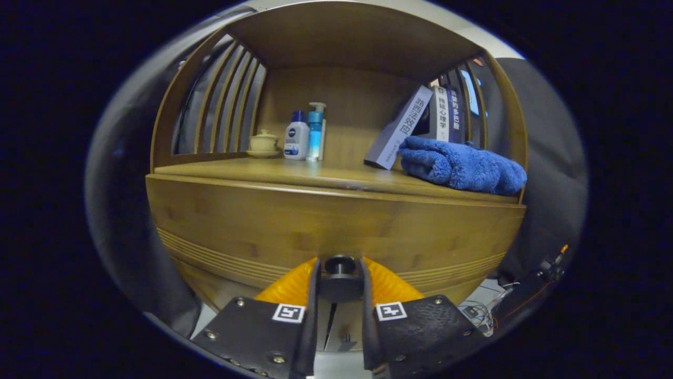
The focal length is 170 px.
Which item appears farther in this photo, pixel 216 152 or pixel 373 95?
pixel 373 95

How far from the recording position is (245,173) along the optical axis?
0.124 meters

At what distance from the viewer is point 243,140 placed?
0.378m

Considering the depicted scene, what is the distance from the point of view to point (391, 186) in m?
0.131

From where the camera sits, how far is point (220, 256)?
0.134 m

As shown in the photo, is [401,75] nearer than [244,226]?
No

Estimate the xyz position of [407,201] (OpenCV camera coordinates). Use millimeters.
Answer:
(50, 4, 121)

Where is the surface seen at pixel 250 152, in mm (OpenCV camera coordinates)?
(-216, -121, 360)

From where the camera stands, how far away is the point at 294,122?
348mm

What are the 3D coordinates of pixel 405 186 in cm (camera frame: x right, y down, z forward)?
(5.2, -1.0, 13.4)

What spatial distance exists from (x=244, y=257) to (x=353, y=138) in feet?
1.383

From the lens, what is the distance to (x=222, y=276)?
140mm

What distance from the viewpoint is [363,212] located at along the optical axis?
0.402 feet

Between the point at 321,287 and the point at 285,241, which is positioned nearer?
the point at 321,287

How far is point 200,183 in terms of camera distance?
0.114 m

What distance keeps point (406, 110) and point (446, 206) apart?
0.904 ft

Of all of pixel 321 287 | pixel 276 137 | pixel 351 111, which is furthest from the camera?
pixel 351 111

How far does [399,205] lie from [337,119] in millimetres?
407

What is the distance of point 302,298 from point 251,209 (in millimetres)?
83

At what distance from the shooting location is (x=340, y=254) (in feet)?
0.433

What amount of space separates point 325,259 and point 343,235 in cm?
3.0

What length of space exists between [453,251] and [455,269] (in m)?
0.037

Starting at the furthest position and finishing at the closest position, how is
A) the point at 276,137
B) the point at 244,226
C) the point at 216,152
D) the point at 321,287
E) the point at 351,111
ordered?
the point at 351,111, the point at 276,137, the point at 216,152, the point at 244,226, the point at 321,287
